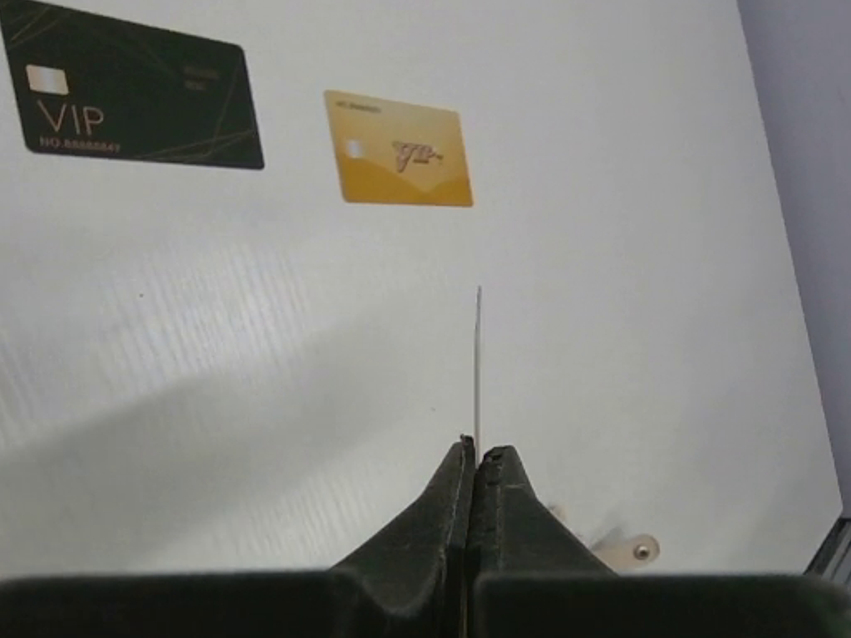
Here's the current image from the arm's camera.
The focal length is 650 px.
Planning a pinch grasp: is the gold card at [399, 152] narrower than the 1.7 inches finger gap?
no
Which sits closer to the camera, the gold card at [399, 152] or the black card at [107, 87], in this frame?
The closer one is the black card.
